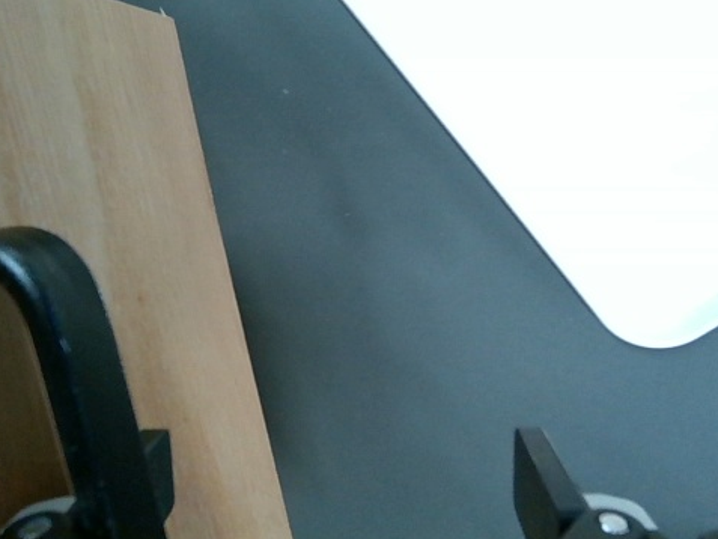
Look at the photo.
* **the black bar handle seen at x=66, y=375 or the spot at pixel x=599, y=57 farther away:** The spot at pixel x=599, y=57
* **the spot at pixel x=295, y=74 camera depth:** 36.5 centimetres
* **d(the spot at pixel x=515, y=280, the black bar handle seen at x=66, y=375):** 29.1 centimetres
* **depth at the spot at pixel x=515, y=280:** 35.1 centimetres
* **spatial distance the spot at pixel x=545, y=294 to the spot at pixel x=684, y=390:** 9.6 centimetres
* **the spot at pixel x=545, y=294 camera range:** 34.7 centimetres
* **depth to the spot at pixel x=480, y=422:** 38.1 centimetres
